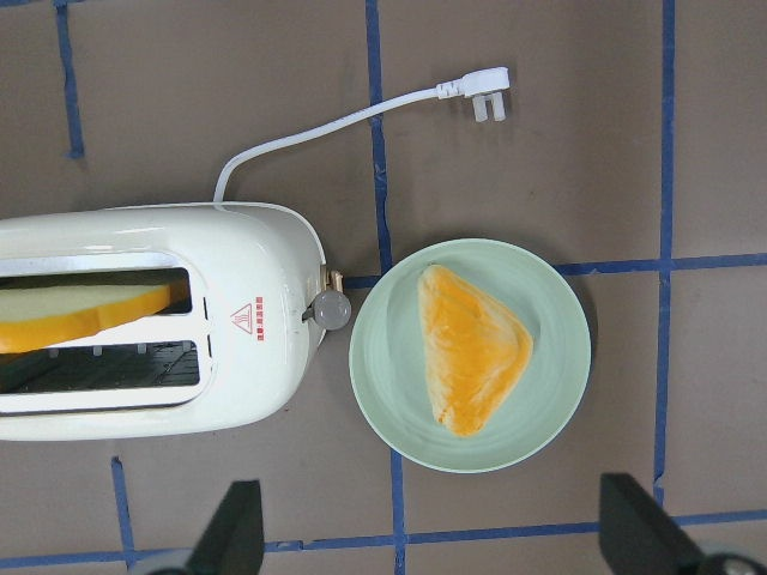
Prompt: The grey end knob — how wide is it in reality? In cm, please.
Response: For the grey end knob, the width is 2.4 centimeters.

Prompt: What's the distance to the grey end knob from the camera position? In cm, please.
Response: The camera is separated from the grey end knob by 33.5 centimeters.

